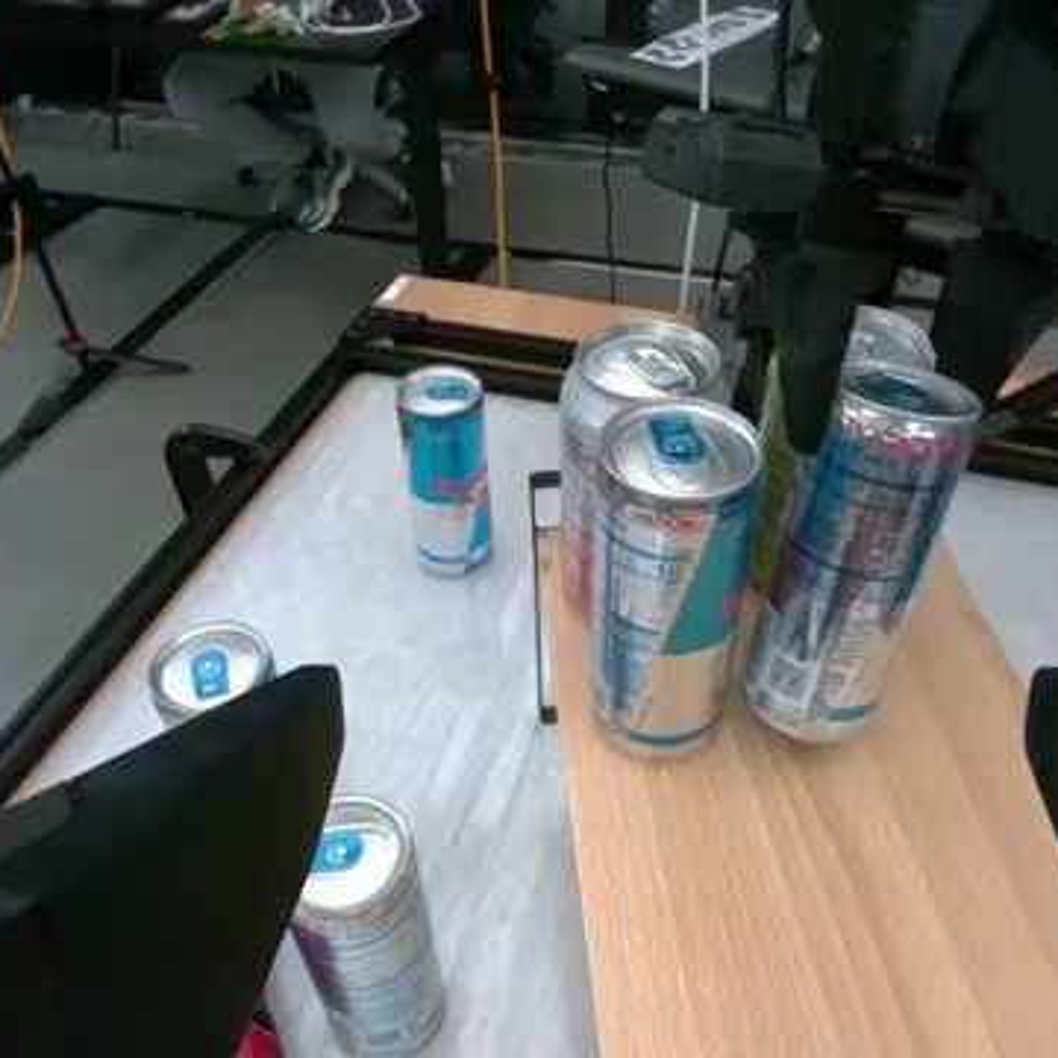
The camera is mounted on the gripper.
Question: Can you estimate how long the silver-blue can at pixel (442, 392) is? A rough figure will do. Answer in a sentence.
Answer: Tip to tip, the silver-blue can at pixel (442, 392) measures about 14 centimetres.

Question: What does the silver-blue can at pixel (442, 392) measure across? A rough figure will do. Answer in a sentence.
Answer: Side to side, the width of the silver-blue can at pixel (442, 392) is about 5 centimetres.

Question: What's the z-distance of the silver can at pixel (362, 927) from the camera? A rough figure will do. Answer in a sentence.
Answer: The silver can at pixel (362, 927) is at a depth of 34 centimetres.

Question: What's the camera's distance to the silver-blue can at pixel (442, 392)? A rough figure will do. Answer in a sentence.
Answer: The depth at the silver-blue can at pixel (442, 392) is 58 centimetres.

